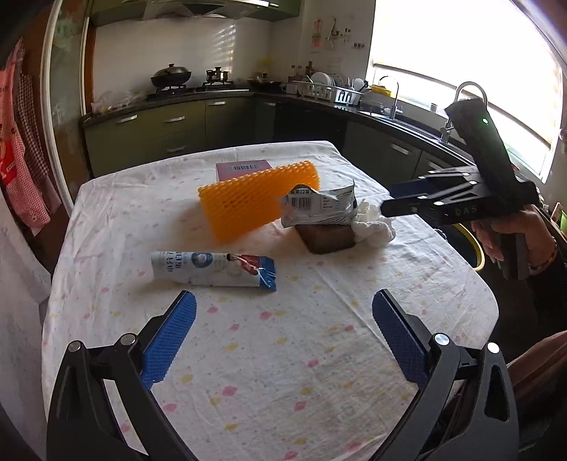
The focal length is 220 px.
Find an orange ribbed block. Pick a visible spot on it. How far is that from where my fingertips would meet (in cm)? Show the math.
Where the fingertips would meet: at (281, 290), depth ≈ 13.1 cm
Orange ribbed block: at (239, 205), depth ≈ 23.0 cm
Ahead = object depth - fingertip depth = 23.0 - 13.1 = 9.9 cm
Right of the fingertips ≈ -4.5 cm
Down from the fingertips ≈ -6.5 cm
Distance = √(ahead² + right² + down²) = √(9.9² + (-4.5)² + (-6.5)²) = 12.7 cm
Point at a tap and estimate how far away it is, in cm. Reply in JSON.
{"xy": [445, 130], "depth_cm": 80.4}
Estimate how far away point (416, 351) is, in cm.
6.1
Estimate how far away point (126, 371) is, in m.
0.045
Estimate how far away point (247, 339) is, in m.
0.166
